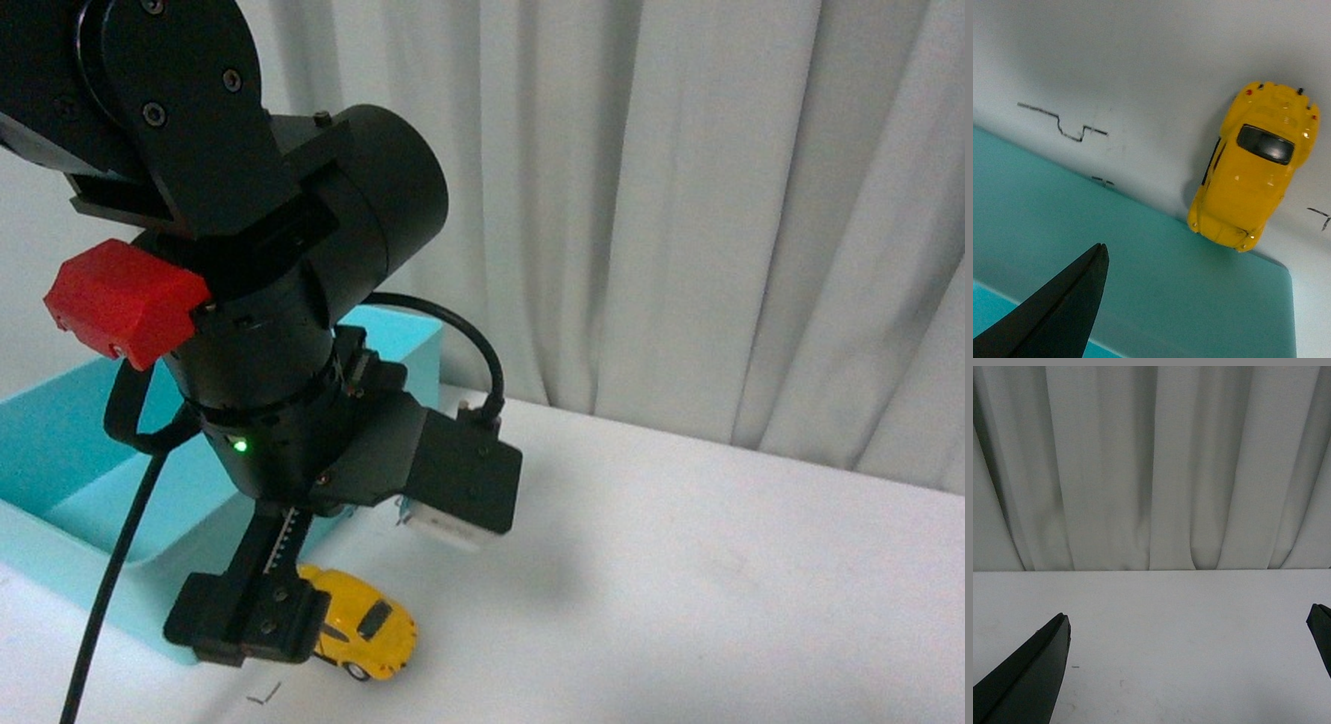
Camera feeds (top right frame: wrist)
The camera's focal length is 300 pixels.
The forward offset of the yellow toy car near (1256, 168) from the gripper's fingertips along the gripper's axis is 0.048 m.
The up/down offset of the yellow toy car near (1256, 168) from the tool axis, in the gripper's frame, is 0.005 m up.
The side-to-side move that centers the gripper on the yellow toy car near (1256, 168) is 0.020 m to the right.
